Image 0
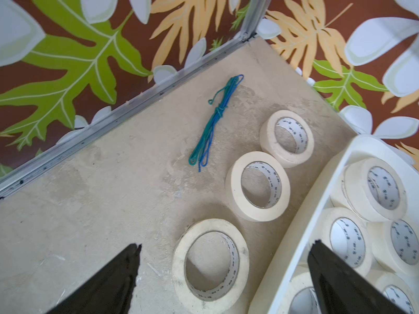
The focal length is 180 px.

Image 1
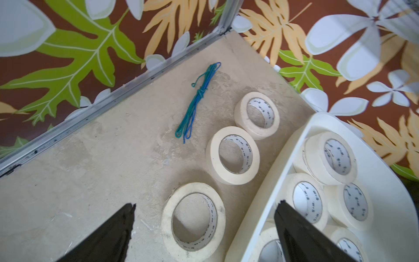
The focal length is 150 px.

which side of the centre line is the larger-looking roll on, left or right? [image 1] right
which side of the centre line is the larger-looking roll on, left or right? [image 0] right
